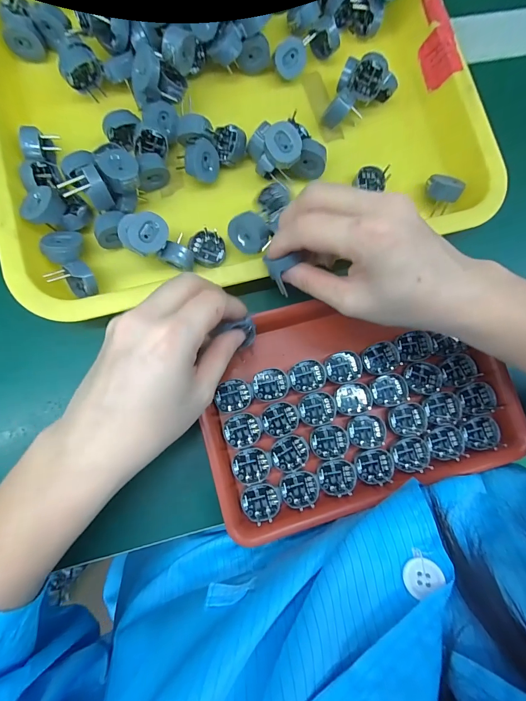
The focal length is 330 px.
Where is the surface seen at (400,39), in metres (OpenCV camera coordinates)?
(0.127, -0.287, 0.306)

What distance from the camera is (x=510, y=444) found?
0.830ft

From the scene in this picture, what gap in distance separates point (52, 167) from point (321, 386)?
26.6 centimetres

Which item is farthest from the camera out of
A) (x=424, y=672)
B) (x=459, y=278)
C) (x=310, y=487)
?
(x=310, y=487)

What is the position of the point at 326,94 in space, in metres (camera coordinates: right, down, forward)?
(0.057, -0.231, 0.300)

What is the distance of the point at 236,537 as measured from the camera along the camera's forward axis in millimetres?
226

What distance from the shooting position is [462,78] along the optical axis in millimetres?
275

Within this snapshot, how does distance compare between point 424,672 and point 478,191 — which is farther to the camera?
point 478,191

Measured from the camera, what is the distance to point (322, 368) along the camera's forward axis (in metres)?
0.26

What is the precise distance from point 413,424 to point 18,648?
27.9cm

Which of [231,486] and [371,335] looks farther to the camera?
[371,335]

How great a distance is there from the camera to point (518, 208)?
392 millimetres

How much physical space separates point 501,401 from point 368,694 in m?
0.21

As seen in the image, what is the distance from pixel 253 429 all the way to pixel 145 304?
0.12 m

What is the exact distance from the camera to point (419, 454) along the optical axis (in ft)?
0.84

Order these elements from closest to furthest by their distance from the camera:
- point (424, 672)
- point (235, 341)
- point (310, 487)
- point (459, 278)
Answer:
point (424, 672) < point (459, 278) < point (235, 341) < point (310, 487)

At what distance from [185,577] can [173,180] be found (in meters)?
0.31

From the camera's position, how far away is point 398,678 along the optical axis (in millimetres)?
141

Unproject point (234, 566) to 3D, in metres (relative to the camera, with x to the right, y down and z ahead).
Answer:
(-0.021, 0.159, 0.243)

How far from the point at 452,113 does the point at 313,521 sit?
0.35 meters

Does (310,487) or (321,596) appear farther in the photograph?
(310,487)

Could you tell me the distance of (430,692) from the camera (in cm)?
13.9

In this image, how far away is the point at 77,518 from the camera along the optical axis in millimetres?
169
